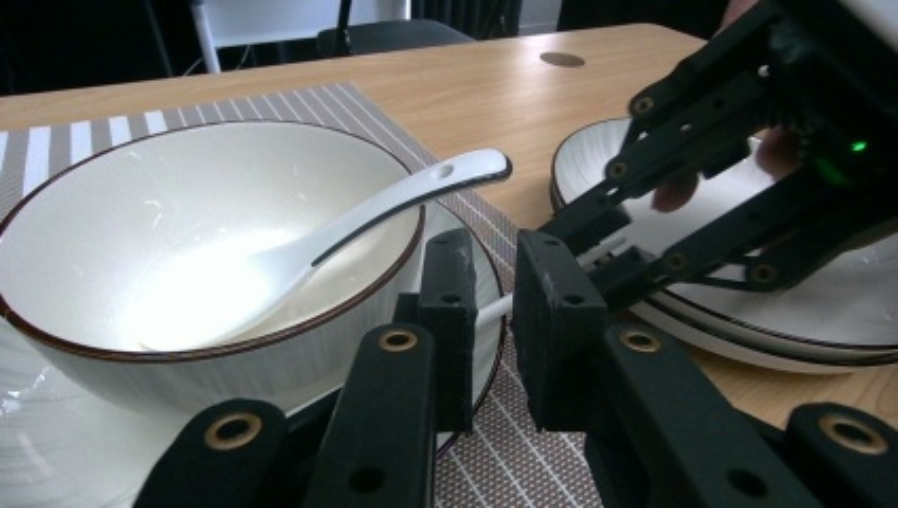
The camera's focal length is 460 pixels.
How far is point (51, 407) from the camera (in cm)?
14.6
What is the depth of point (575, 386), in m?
0.077
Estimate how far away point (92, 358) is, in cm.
9.3
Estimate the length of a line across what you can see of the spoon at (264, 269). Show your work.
Actual span ≈ 13.0 cm
Endpoints: (131, 336), (498, 152)
Apparent span = √((498 - 131)² + (336 - 152)²) = 411 px
